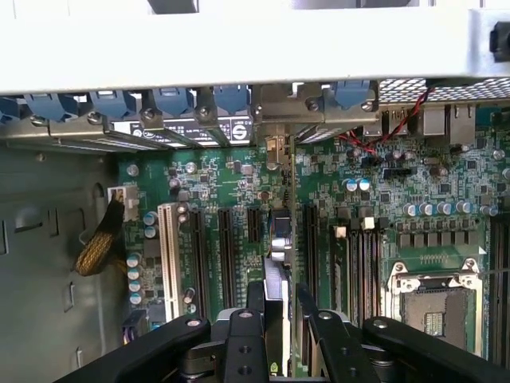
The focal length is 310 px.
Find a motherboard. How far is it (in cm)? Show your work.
Location: (399, 235)
Endpoints: (124, 232), (504, 232)
Size in the image = 504 − 124 = 380 px
True size ≈ 28.3 cm
Depth = focal length × true size / size in the image = 310 × 28.3 / 380 = 23.1 cm
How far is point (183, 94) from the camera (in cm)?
10.2
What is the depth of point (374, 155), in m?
0.21
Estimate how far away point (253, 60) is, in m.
0.07
